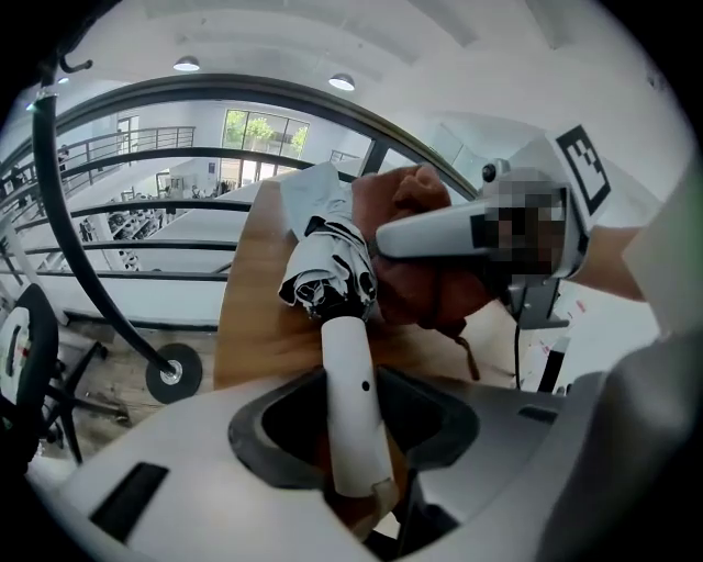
1. Tell me how far into the scene the point at (486, 205) sits, measured from the camera.
7.0cm
2. Depth reading at the point at (470, 221)?
7.4cm
3. Tell me the distance from the camera to the point at (441, 294).
10.5cm
4. The point at (210, 279) or the point at (368, 216), farther from camera?
the point at (210, 279)
5. Range to the point at (272, 311)?
12.5cm
6. camera to the point at (412, 182) distance pls
8.6cm
7. How far does the point at (441, 294) sit from the point at (272, 311)?
12.6cm
